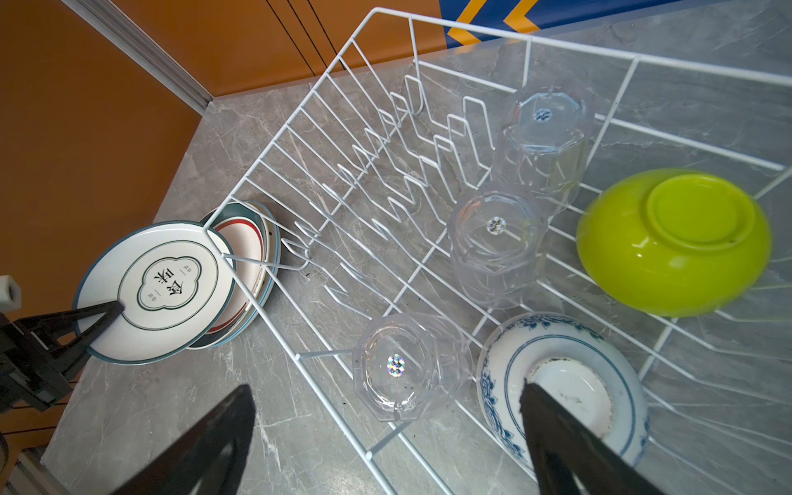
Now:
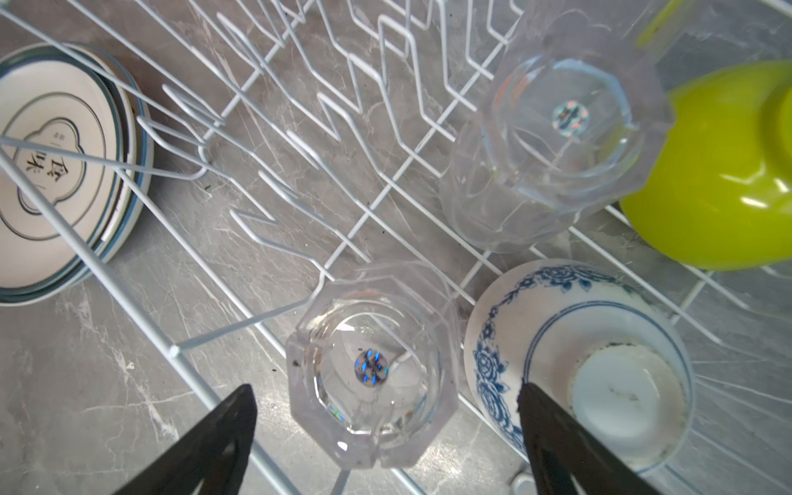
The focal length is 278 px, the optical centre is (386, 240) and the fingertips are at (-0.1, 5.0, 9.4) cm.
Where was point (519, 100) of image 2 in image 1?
[468, 218]
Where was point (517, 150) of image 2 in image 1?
[468, 244]
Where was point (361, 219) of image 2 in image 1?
[402, 290]
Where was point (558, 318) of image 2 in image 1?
[525, 347]
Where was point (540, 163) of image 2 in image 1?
[481, 249]
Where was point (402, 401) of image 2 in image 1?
[413, 384]
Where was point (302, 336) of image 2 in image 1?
[360, 345]
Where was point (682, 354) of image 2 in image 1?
[620, 372]
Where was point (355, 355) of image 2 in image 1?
[387, 356]
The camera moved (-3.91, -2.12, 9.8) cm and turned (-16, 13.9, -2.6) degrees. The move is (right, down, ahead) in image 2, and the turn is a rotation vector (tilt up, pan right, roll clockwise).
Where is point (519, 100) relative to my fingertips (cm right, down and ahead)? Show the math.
Same point in image 1: (468, 218)
Lens distortion: small
Without the rotation = (468, 218) rotated by (16, -13.9, 2.6) degrees = (403, 141)
Shift in x = 403 - 519 = -116 px
Pixels from centre = 403 - 386 = 17 px
Depth = (focal length * move right - pixels from centre * move ahead) / shift = (278 * (-3.91) - 17 * 9.8) / (-116) = (-1086.98 - 166.6) / (-116) = -1253.58 / (-116) = 10.8 cm
Right of the camera ≈ 5.2 cm
Down from the camera ≈ -5.1 cm
Offset = (right, down, depth) - fingertips = (5.2, -5.1, 10.8) - (-0.1, 5.0, 9.4) = (5.3, -10.1, 1.4) cm
If I closed now, would that point be between the fingertips? no
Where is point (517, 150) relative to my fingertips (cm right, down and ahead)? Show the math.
Same point in image 1: (468, 244)
Lens distortion: small
Without the rotation = (468, 244) rotated by (16, -13.9, 2.6) degrees = (401, 168)
Shift in x = 401 - 517 = -116 px
Pixels from centre = 401 - 386 = 15 px
Depth = (focal length * move right - pixels from centre * move ahead) / shift = (278 * (-3.91) - 15 * 9.8) / (-116) = (-1086.98 - 147) / (-116) = -1233.98 / (-116) = 10.6 cm
Right of the camera ≈ 5.0 cm
Down from the camera ≈ -3.2 cm
Offset = (right, down, depth) - fingertips = (5.0, -3.2, 10.6) - (-0.1, 5.0, 9.4) = (5.1, -8.2, 1.2) cm
If I closed now, would that point be between the fingertips? no
